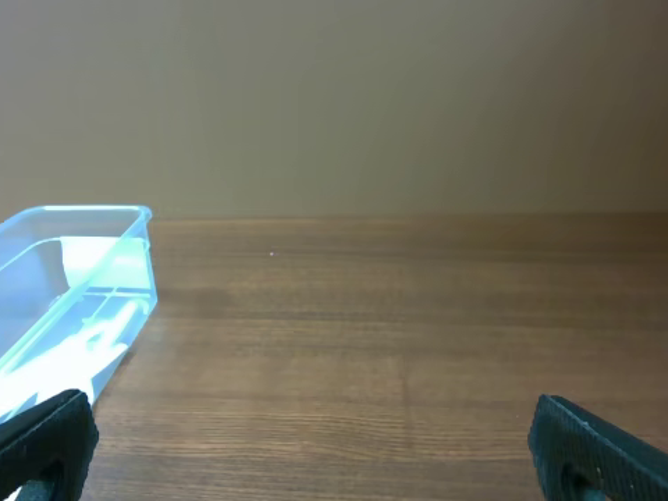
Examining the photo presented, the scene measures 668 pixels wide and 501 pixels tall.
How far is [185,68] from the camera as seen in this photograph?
53.5cm

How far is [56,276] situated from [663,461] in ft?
1.659

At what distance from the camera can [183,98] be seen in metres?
0.552

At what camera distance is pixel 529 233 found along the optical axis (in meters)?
0.579

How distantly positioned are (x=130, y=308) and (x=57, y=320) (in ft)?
0.390

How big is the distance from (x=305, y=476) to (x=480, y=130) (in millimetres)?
466

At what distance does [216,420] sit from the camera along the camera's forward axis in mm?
317

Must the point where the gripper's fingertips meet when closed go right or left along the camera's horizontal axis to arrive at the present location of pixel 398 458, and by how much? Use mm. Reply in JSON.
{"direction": "right", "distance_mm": 46}

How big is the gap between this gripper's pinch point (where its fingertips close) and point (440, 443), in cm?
24.1

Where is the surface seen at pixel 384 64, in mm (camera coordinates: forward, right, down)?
(537, 60, -221)

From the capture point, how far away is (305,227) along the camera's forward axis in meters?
0.596

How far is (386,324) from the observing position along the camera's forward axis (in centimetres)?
41.4

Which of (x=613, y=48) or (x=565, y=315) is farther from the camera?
(x=613, y=48)

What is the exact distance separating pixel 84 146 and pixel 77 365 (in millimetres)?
358

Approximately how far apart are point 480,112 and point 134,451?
0.518 m

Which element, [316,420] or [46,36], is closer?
[316,420]

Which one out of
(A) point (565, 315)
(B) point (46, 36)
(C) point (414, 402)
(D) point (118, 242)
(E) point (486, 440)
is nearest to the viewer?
(E) point (486, 440)

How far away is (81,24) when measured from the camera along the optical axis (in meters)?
0.506

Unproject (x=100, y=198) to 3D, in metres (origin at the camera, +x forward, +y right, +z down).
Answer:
(0.615, -0.327, -0.073)

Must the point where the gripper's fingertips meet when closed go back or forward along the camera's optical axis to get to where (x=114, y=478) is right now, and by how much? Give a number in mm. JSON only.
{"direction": "forward", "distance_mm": 180}

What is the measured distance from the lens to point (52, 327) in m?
0.282

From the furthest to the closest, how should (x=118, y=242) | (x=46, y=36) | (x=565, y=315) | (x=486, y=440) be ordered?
(x=46, y=36)
(x=565, y=315)
(x=118, y=242)
(x=486, y=440)

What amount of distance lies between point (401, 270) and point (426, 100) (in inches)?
8.61

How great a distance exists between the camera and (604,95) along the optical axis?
56.2 centimetres

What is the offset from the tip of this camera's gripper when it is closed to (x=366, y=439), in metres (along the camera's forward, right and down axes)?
(0.210, 0.027, 0.092)

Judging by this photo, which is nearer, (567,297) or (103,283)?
(103,283)

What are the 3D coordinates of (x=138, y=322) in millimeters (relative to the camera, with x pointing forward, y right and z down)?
(406, -180, 66)
